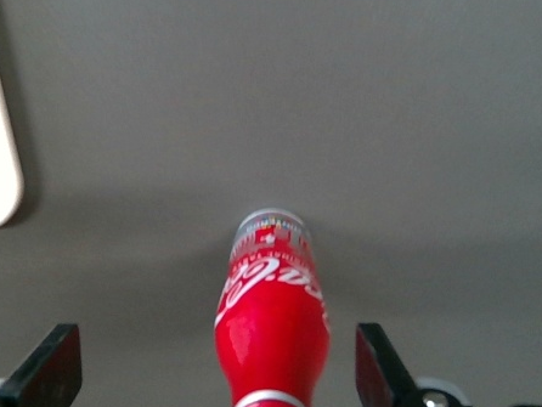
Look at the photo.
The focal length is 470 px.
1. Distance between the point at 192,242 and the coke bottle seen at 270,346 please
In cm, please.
The distance is about 14.4 cm.
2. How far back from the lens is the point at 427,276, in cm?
About 31.7 cm from the camera.
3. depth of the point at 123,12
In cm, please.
That's 26.4 cm.
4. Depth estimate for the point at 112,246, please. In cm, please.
Estimated at 30.3 cm.
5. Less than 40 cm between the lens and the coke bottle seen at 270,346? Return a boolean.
True
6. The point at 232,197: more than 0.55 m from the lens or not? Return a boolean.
False
